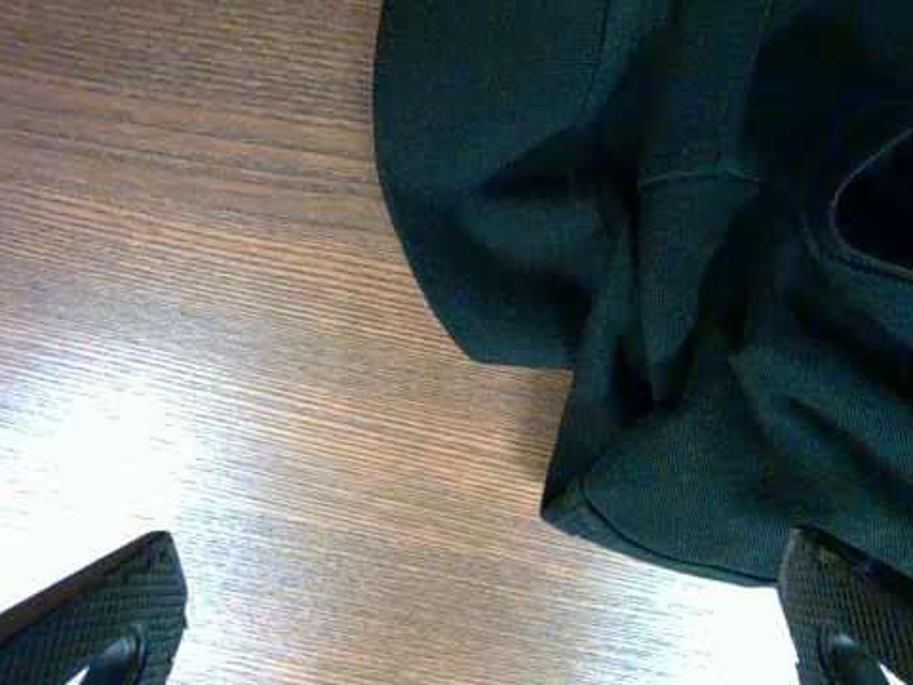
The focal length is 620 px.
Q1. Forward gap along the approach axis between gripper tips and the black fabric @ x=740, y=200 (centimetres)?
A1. It's 8.1 centimetres.

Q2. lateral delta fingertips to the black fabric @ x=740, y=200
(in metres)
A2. Probably 0.063 metres right.

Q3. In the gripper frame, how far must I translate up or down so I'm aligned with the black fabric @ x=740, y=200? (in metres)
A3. You'd move 0.037 metres up.

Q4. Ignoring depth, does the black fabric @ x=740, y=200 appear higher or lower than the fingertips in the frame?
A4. In the frame, the black fabric @ x=740, y=200 appears higher than the fingertips.

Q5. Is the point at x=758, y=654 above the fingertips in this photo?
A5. No.

